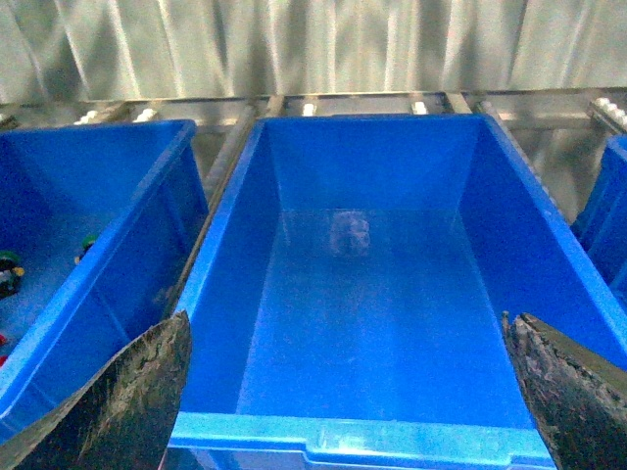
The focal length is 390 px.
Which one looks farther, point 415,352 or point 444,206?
point 444,206

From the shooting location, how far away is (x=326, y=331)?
0.518 m

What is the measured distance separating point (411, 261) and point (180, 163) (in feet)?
1.273

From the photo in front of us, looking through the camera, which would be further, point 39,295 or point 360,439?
point 39,295

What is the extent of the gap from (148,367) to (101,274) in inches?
13.67

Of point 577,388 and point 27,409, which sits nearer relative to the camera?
point 577,388

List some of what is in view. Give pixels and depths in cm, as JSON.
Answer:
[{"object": "box", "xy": [362, 431], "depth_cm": 23.0}]

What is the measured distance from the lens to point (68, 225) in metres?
0.735

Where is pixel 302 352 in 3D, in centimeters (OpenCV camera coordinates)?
(-1.5, 14.2, 49.4)

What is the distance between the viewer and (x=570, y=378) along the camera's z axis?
0.257ft

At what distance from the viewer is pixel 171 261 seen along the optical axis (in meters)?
0.553

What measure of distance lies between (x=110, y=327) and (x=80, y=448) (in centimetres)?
37.3

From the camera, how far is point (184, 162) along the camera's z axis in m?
0.608

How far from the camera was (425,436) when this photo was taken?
0.739 feet

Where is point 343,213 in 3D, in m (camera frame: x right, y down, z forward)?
(0.054, -0.048, 0.725)

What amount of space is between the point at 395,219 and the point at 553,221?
320 millimetres

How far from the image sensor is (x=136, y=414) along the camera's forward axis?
3.06 inches

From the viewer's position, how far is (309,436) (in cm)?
23.1
